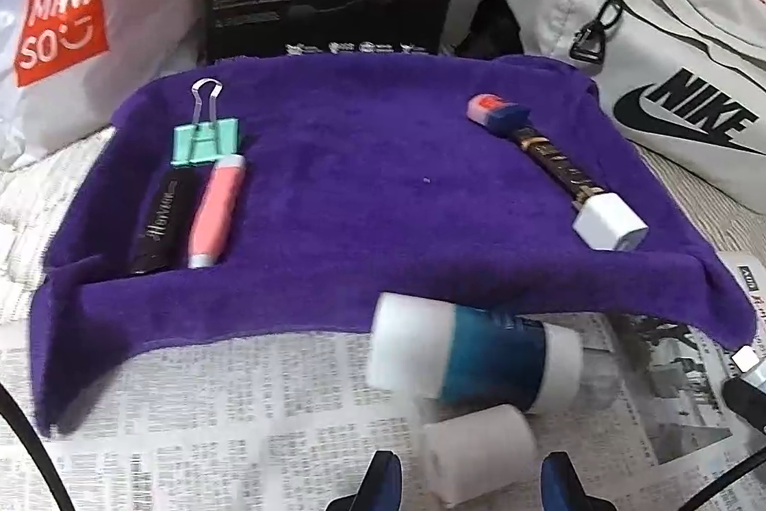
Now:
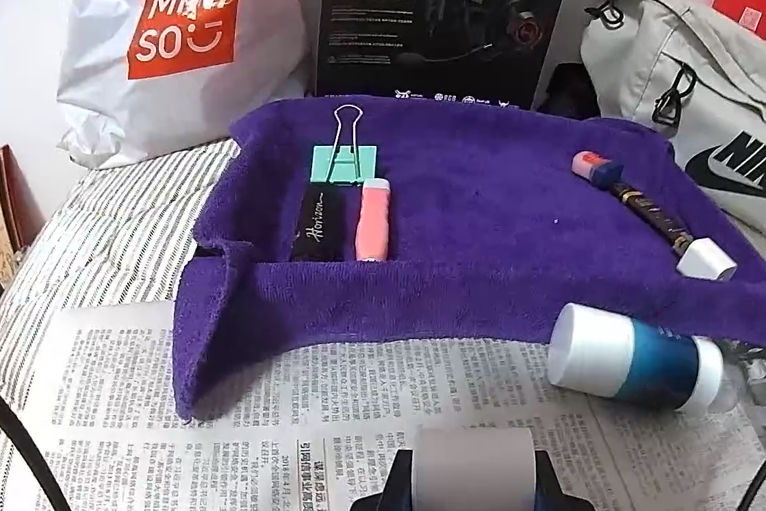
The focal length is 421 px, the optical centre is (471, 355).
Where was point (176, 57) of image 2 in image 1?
[55, 59]
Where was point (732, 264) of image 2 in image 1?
[641, 227]
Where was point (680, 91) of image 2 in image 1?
[605, 22]
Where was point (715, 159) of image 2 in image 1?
[647, 99]
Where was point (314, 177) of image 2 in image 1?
[176, 160]
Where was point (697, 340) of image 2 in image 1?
[555, 328]
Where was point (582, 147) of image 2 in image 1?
[483, 90]
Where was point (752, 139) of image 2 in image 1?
[694, 77]
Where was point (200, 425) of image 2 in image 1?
[63, 438]
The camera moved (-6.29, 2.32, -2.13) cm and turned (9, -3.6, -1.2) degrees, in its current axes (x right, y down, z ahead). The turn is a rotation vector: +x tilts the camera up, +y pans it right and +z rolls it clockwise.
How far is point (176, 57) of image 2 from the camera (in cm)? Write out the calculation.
In image 1: (55, 59)
Lens distortion: too large to triangulate
Depth: about 18.2 cm
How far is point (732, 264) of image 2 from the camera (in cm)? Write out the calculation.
In image 1: (641, 227)
Lens distortion: too large to triangulate
Depth: about 22.9 cm
